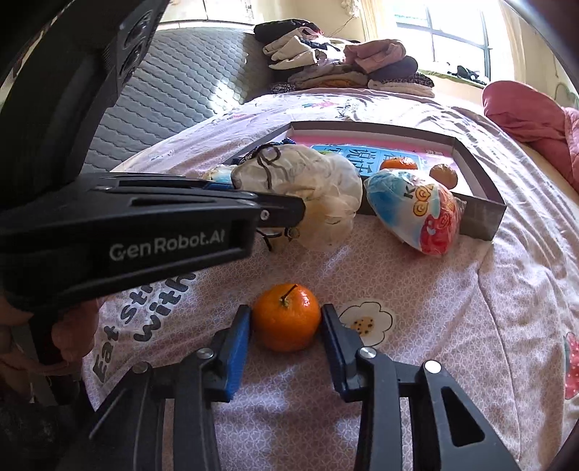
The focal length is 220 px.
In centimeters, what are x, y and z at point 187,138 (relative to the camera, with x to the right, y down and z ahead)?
(-27.5, -31.7, 51.1)

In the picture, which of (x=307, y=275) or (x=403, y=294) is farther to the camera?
(x=307, y=275)

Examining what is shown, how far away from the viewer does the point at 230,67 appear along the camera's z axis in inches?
33.47

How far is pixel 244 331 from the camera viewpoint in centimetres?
9.8

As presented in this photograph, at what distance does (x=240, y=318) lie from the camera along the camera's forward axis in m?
0.106

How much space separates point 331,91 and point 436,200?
3.001ft

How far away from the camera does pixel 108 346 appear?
0.127 meters

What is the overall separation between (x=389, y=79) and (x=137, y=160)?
1.232 m

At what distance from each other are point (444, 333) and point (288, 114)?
0.605 metres

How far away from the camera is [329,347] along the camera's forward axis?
0.295 ft

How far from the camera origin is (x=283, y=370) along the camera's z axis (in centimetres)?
10.6

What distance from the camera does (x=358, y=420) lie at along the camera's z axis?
8.1cm

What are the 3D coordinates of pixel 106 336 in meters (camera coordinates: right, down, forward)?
(-0.154, 0.071, 0.133)

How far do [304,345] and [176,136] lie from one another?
0.794m

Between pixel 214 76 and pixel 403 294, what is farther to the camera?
pixel 214 76

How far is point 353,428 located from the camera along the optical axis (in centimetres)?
7.9

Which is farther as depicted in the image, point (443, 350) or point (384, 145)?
point (384, 145)

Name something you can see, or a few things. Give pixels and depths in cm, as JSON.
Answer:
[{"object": "grey mattress", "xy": [180, 79], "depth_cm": 64.5}, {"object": "floral sheet", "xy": [452, 308], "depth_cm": 10.7}]
